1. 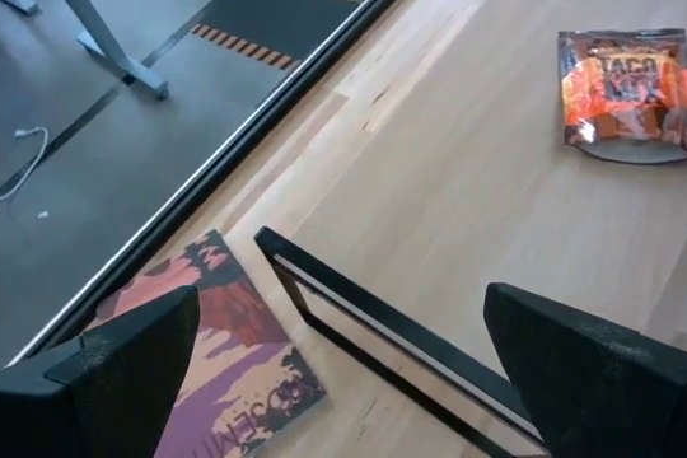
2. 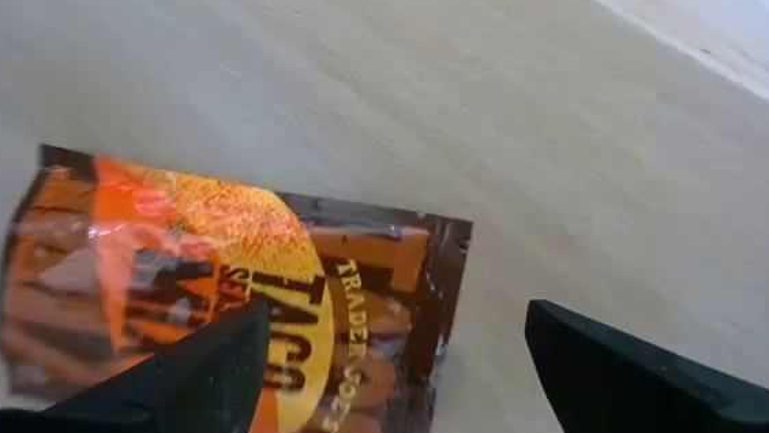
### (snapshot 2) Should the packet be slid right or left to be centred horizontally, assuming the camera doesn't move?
right

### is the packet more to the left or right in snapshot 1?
right

